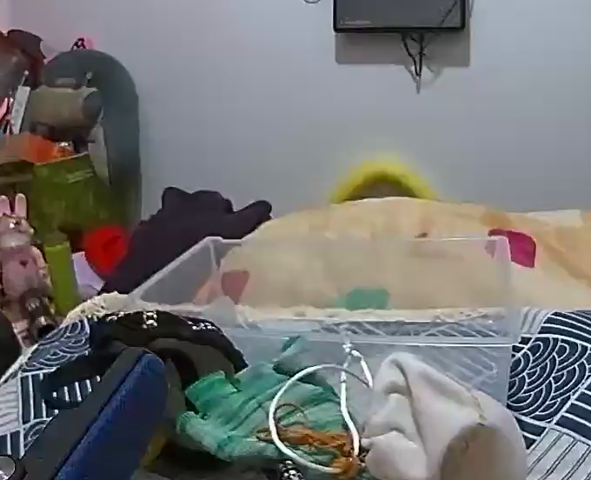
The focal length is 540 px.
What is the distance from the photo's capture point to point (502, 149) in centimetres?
151.9

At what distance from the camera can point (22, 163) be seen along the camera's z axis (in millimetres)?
1524

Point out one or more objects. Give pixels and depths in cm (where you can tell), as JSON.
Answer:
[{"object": "cream-white sock", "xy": [448, 439], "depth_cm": 20.6}, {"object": "peach patterned blanket", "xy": [404, 217], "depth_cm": 89.7}, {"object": "clear plastic bin", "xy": [368, 290]}]

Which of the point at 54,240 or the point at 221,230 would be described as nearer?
the point at 221,230

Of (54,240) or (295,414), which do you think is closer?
(295,414)

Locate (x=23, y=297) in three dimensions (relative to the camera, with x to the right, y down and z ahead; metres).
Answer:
(-0.614, 0.134, 1.096)

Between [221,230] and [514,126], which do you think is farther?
[514,126]

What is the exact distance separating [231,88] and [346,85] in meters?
0.394

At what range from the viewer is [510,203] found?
5.129 feet

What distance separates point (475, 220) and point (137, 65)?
1428mm

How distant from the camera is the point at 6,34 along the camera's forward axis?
1.763 m

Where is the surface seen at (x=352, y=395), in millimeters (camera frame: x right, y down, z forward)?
(26, 77, 259)

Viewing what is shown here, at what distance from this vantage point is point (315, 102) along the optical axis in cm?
166.4

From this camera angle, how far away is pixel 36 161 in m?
1.542

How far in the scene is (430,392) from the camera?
0.732ft

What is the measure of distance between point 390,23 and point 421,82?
20.9cm

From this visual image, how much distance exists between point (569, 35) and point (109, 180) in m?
1.554

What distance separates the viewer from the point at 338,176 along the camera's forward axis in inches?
67.76
